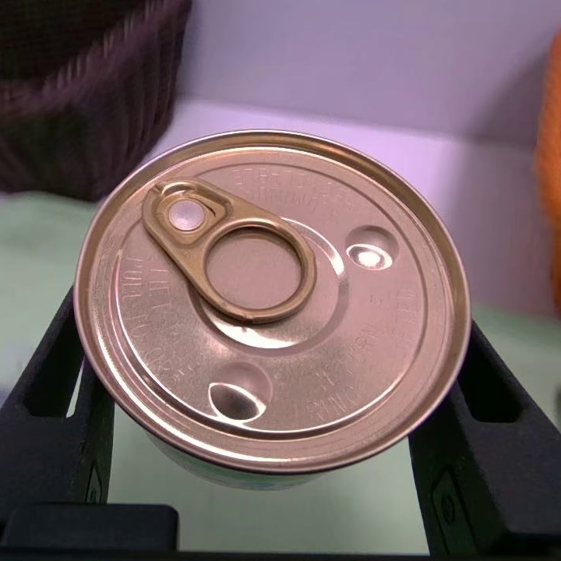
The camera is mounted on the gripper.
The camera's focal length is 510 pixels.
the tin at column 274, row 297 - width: 6.9 centimetres
